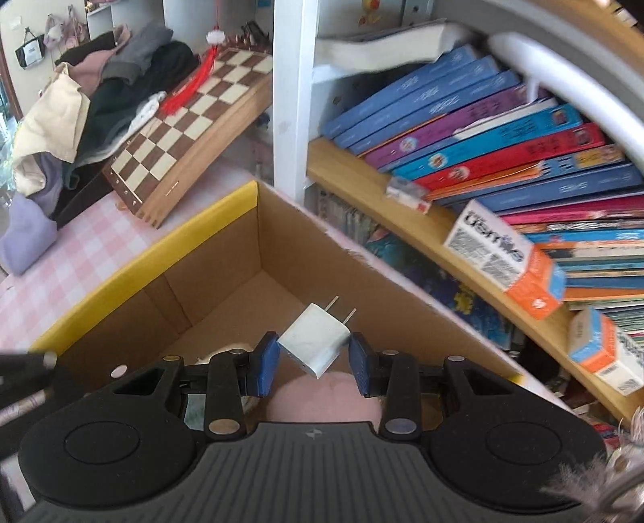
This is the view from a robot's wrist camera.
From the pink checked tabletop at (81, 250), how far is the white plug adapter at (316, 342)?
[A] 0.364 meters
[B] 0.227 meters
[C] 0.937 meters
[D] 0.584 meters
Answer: [A]
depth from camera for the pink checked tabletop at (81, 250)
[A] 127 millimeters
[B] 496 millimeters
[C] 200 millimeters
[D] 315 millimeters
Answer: [D]
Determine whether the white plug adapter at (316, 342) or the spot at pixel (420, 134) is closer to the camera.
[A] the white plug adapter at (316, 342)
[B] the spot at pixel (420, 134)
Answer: [A]
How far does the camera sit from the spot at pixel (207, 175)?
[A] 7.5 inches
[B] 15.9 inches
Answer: [B]
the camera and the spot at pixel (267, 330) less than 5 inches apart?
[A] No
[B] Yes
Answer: [A]
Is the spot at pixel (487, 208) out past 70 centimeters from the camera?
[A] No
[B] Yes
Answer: [A]
